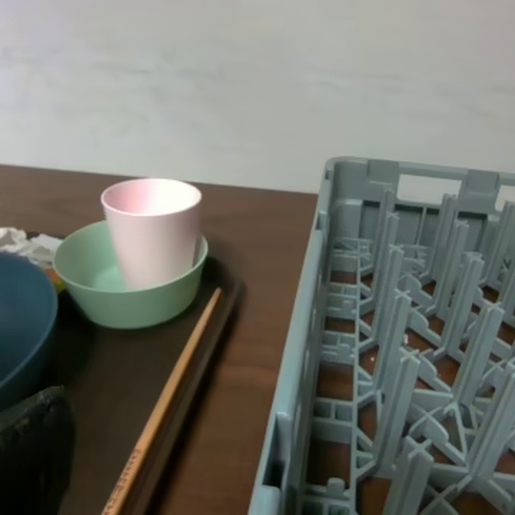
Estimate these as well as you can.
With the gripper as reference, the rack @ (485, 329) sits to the right.
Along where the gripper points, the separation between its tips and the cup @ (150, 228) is 10 inches.
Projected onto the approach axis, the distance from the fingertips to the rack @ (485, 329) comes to 6 inches.
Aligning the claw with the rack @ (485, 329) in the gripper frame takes 4 inches right and 3 inches down.
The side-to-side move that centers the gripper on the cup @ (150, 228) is 4 inches left.
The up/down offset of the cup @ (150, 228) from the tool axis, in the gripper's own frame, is 2 inches down.
